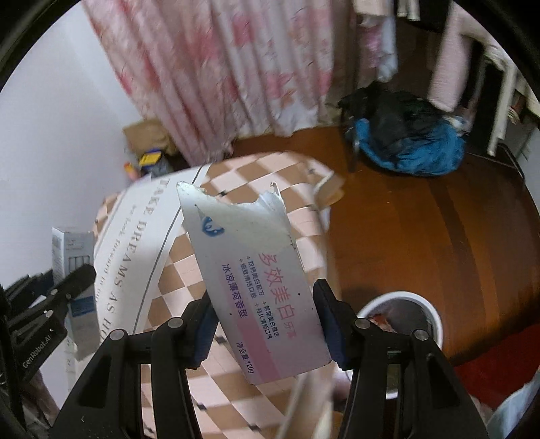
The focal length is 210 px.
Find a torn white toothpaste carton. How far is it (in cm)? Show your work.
Location: (244, 246)
Edges: (206, 288), (299, 259)
Span in pixels = √((299 − 206)² + (288 − 259)²) = 97 px
Actual span ≈ 4.6 cm
Depth = focal length × actual span ÷ span in pixels = 210 × 4.6 ÷ 97 = 10.0 cm
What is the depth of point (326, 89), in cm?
82.6
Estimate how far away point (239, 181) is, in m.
0.380
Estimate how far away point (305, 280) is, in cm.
9.5
